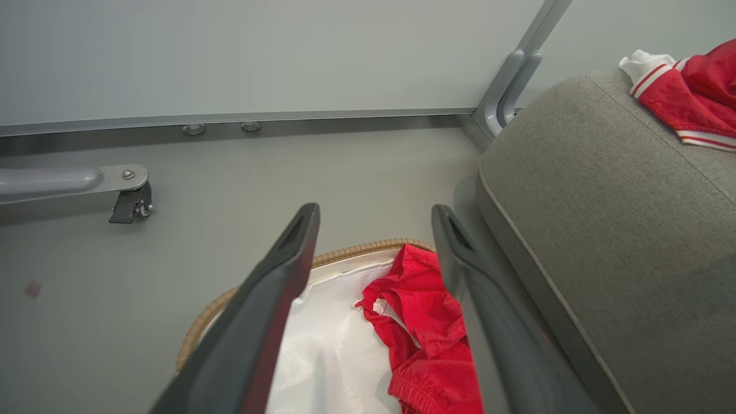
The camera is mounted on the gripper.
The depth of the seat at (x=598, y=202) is 338 millimeters.
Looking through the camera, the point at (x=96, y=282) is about 364 millimeters away.
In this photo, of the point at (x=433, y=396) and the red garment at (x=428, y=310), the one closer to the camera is the point at (x=433, y=396).
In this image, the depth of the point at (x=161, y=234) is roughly 424 millimeters.
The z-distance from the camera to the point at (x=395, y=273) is 353 millimeters.
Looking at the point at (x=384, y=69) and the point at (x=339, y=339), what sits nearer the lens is the point at (x=339, y=339).
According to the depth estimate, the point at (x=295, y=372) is 314 millimeters from the camera.
